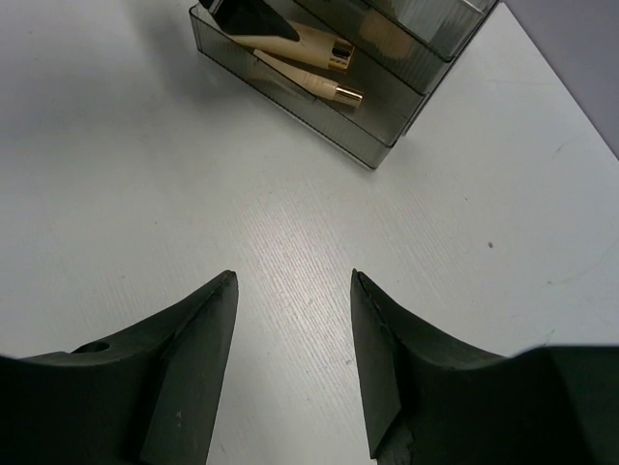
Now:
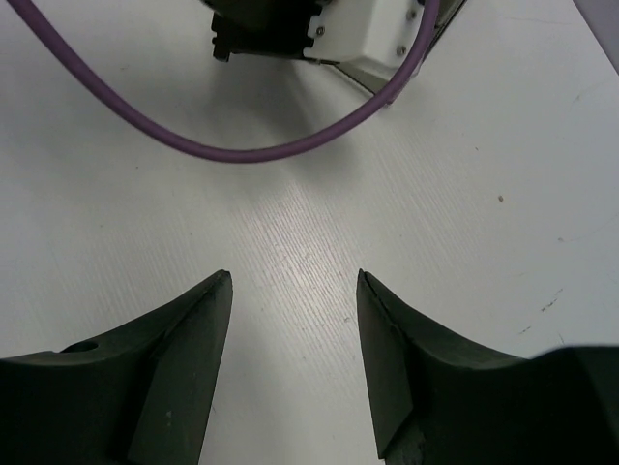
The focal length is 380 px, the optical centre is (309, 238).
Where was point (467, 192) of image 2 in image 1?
[459, 239]
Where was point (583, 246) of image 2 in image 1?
[573, 288]
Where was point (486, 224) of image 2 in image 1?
[478, 269]
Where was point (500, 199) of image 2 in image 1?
[490, 245]
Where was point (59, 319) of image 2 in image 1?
hidden
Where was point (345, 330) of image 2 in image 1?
[347, 372]
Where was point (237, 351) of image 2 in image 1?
[245, 393]
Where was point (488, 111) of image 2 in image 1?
[476, 165]
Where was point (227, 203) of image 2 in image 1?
[237, 255]
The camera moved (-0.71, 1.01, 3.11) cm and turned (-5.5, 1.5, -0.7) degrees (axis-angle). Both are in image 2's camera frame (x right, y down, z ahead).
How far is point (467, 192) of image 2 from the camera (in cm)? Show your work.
Match in image 1: (459, 239)
Lens distortion: small
Without the rotation = (459, 239) rotated by (5.5, -1.5, 0.7) degrees = (448, 204)
Parallax in x = 448 - 467 = -19 px
Pixels from centre = 448 - 309 = 139 px
Depth = (focal length · move right - pixels from centre · move ahead) / parallax = (380 · (-0.71) - 139 · 3.11) / (-19) = (-269.8 - 432.29) / (-19) = -702.09 / (-19) = 37.0 cm
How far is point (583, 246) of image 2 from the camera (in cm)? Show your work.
Match in image 1: (573, 288)
Lens distortion: small
Without the rotation = (573, 288) rotated by (5.5, -1.5, 0.7) degrees = (556, 254)
Parallax in x = 556 - 583 = -27 px
Pixels from centre = 556 - 309 = 247 px
Depth = (focal length · move right - pixels from centre · move ahead) / parallax = (380 · (-0.71) - 247 · 3.11) / (-27) = (-269.8 - 768.17) / (-27) = -1037.97 / (-27) = 38.4 cm
